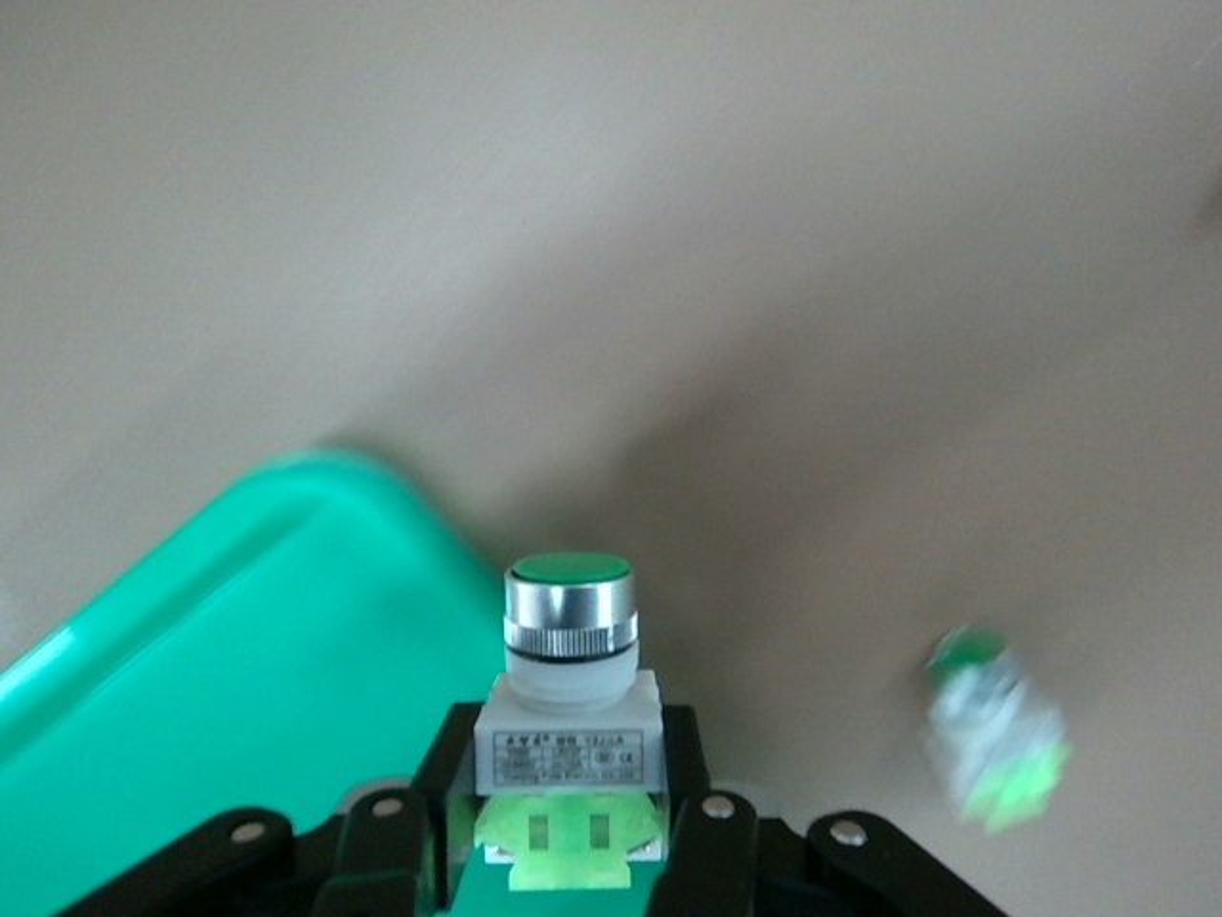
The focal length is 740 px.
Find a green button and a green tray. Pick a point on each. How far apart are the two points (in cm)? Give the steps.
Green button: at (575, 568), depth ≈ 16.2 cm
Green tray: at (277, 663), depth ≈ 28.0 cm
Offset in the image plane ≈ 13.1 cm
Depth offset = 28.0 - 16.2 = 11.8 cm
Straight-line distance = √(offset in the image plane² + depth offset²) = √(13.1² + 11.8²) = 17.6 cm
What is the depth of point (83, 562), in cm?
26.7
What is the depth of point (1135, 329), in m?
0.264
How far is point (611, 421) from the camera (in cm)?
26.4
